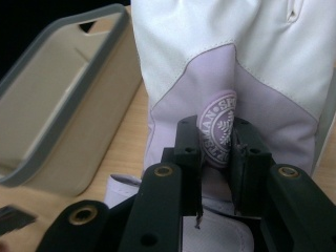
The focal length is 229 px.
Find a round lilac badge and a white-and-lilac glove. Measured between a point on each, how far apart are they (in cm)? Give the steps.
Round lilac badge: at (219, 130), depth: about 9.0 cm
White-and-lilac glove: at (241, 68), depth: about 9.4 cm
Difference in the image plane: about 2.7 cm
Depth difference = 9.4 - 9.0 = 0.4 cm
Total distance = sqrt(difference in the image plane^2 + depth difference^2) = sqrt(2.7^2 + 0.4^2) = 2.7 cm
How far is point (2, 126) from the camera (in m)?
0.345
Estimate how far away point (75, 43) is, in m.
0.414
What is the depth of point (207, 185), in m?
0.099
